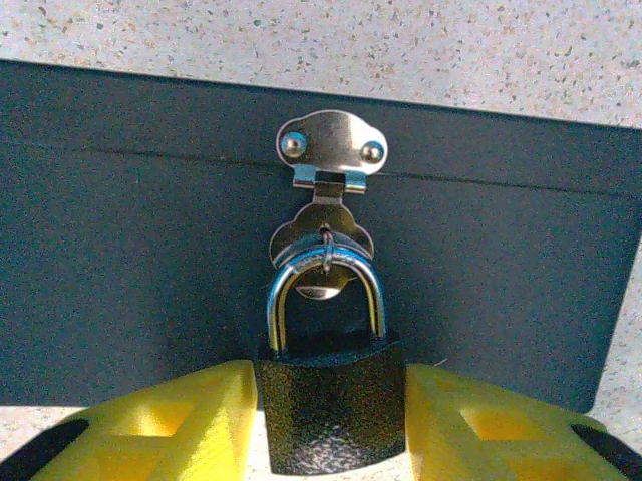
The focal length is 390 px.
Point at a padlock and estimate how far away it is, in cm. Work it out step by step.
Position in the image: (329, 401)
Edge pixels: (257, 369), (400, 348)
Span in the image = √((400 − 257)² + (369 − 348)²) = 145 px
True span ≈ 3.1 cm
Distance from the camera = focal length × true span / span in the image = 390 × 3.1 / 145 = 8.3 cm
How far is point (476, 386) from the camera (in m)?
0.076
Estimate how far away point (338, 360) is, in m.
0.084
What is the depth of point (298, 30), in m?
0.193
